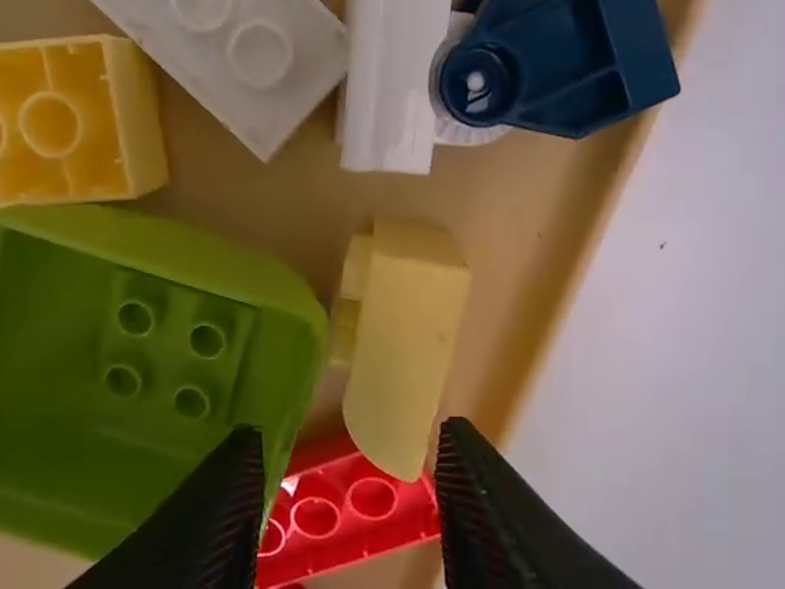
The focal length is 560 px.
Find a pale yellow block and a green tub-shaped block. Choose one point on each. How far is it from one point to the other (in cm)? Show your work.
Pale yellow block: pixel (408, 329), depth ≈ 10.9 cm
Green tub-shaped block: pixel (95, 374), depth ≈ 12.9 cm
Gap across the image ≈ 7.1 cm
Depth gap = 12.9 - 10.9 = 2.0 cm
Distance = √(gap across the image² + depth gap²) = √(7.1² + 2.0²) = 7.4 cm
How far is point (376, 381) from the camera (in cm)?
11.3
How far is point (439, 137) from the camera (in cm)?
10.4
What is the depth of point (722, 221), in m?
0.13
